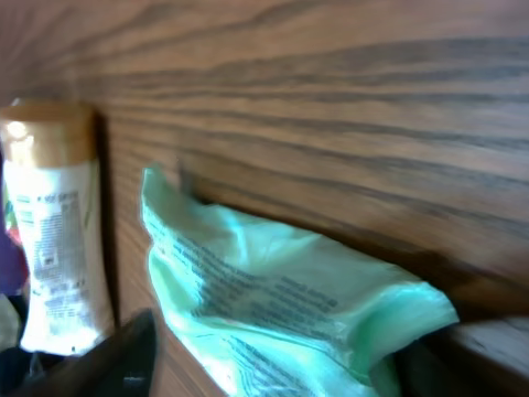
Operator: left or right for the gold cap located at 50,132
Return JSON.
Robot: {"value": "left"}
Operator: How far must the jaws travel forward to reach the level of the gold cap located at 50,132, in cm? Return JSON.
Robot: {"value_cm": 11.0}
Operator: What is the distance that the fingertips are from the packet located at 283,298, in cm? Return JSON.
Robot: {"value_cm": 0.9}
